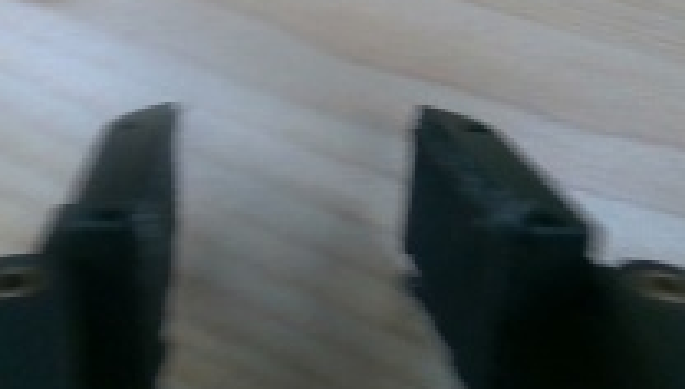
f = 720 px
The camera is separated from the spot at (400,288) by 4.6 inches.
Comparing the spot at (324,41) with the spot at (113,321), the nearer to the camera is the spot at (113,321).
The nearer to the camera, of the spot at (577,28) and the spot at (4,298), is the spot at (4,298).
The straight-line distance between the spot at (400,288) and the spot at (113,321) is 2.2 inches.
The spot at (373,123) appears at a camera distance of 5.0 inches.
The distance between the lens and the spot at (489,11) is 5.4 inches.
